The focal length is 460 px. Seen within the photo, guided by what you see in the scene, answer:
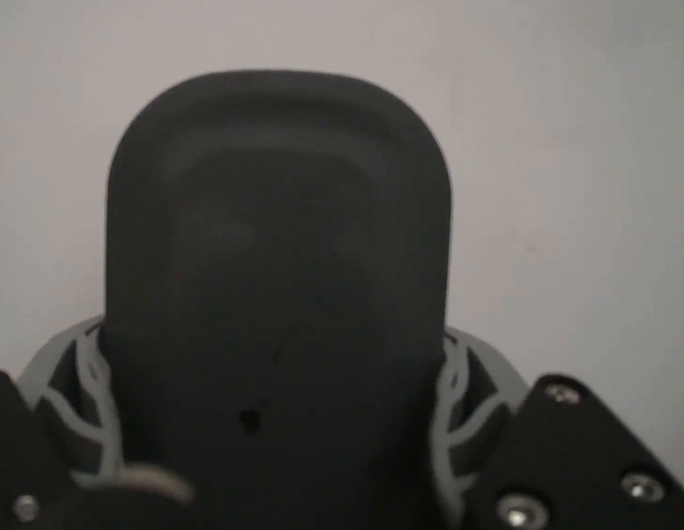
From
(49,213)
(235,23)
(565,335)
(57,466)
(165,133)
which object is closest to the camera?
(57,466)

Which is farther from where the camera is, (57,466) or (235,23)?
(235,23)

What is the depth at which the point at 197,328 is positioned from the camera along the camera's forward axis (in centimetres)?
9.3

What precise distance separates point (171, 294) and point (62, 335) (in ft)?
0.10

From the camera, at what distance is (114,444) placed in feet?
0.24

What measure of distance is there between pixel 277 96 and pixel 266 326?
0.155 ft

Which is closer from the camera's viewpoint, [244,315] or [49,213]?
[244,315]

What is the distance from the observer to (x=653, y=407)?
0.458 ft

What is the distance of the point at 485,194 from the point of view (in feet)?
0.41

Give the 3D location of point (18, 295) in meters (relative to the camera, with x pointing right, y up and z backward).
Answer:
(-0.126, -0.016, -0.161)

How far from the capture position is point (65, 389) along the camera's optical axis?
0.09 m

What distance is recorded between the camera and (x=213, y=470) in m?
0.10

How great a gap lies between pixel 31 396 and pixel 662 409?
0.555 ft

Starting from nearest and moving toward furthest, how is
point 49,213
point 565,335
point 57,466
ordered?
point 57,466
point 565,335
point 49,213

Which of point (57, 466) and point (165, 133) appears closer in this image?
point (57, 466)

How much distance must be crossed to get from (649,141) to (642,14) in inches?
1.73

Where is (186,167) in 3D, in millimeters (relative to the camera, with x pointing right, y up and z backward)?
(-31, 19, -87)

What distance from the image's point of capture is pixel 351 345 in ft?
0.32

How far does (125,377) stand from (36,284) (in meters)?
0.10

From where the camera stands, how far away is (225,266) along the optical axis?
0.09m

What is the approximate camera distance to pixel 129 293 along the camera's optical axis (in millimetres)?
91

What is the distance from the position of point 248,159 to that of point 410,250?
39mm

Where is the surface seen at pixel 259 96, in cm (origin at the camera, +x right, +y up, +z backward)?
(-1.6, 3.3, -8.6)
